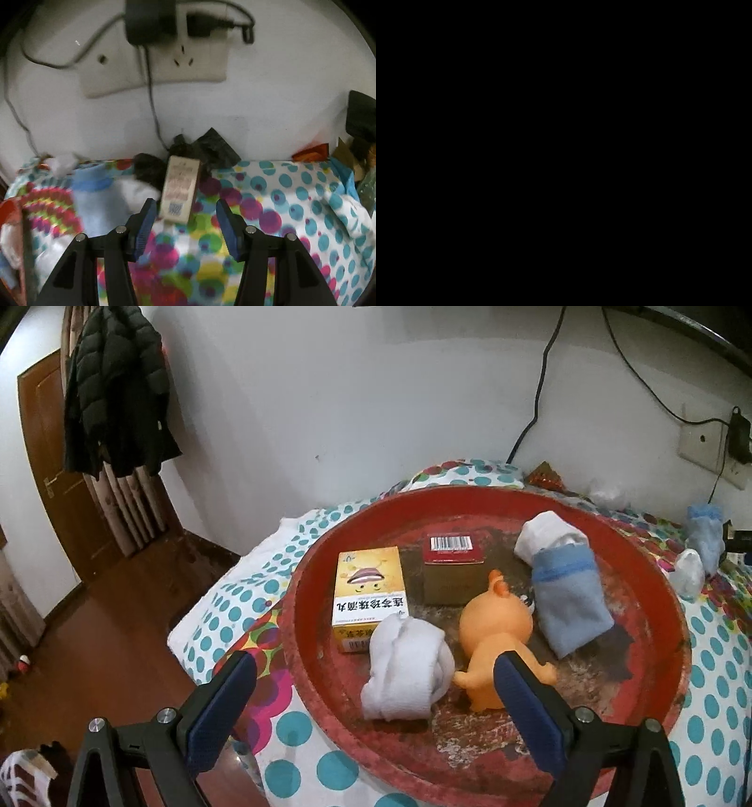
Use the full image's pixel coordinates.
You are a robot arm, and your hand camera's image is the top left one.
The longest visible dimension of the small beige box at x=179, y=190 is 6 centimeters.
Edge to edge, the small beige box at x=179, y=190 spans 3 centimeters.
For the light blue sock at x=92, y=197 versus the dotted cloth at x=282, y=212, closer to the camera is the light blue sock.
The distance between the camera and the wall socket at x=165, y=61 comes out to 11 centimeters.
The range from the camera to the small beige box at x=179, y=190 is 13 centimeters.
